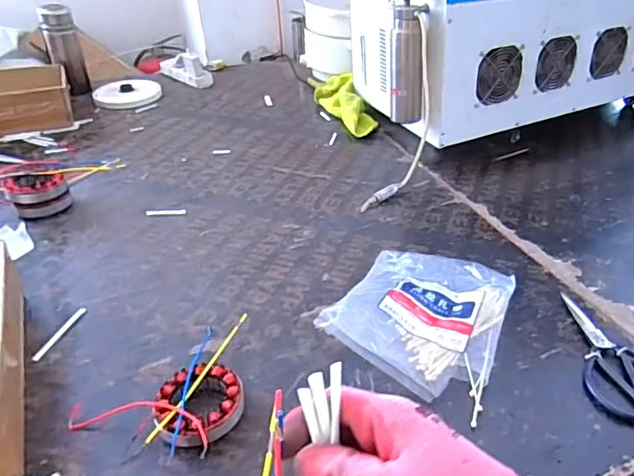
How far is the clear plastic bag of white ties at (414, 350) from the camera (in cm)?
67.7
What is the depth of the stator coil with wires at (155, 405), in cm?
58.0
